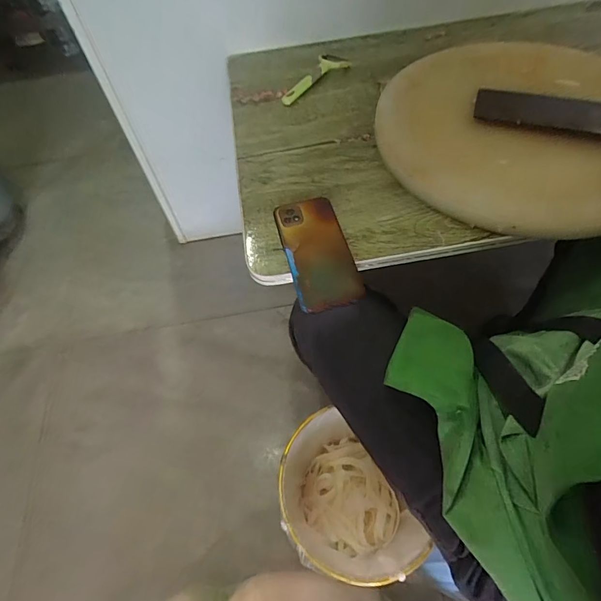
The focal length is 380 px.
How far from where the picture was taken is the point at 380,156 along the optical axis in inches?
22.64

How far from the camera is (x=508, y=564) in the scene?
337 mm

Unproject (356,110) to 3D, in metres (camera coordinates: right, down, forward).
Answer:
(0.093, -0.314, 0.635)

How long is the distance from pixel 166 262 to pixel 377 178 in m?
0.81

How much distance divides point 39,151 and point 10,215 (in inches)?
16.53

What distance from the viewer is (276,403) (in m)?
0.91

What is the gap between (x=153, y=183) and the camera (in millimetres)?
1026

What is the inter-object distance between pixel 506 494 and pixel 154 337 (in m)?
0.88

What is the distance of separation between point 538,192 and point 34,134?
1668 millimetres

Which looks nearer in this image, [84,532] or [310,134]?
[310,134]

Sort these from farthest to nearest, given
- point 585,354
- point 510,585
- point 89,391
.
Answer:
point 89,391, point 585,354, point 510,585

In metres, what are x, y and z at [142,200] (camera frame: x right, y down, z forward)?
(-0.518, -0.328, 1.262)

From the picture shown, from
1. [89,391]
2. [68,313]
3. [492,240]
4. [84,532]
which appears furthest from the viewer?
[68,313]

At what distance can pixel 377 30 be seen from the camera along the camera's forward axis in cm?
77.8

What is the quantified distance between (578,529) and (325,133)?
0.56 m

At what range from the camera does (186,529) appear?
0.79m

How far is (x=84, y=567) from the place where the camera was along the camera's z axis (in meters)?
0.76

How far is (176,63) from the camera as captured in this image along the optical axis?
88.5 centimetres

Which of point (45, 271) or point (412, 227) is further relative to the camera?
point (45, 271)

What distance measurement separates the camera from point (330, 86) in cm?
67.3

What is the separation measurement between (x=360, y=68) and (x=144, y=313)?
2.648ft

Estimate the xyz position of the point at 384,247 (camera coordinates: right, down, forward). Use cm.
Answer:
(10.5, -6.7, 47.9)

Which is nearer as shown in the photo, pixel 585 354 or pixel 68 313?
pixel 585 354
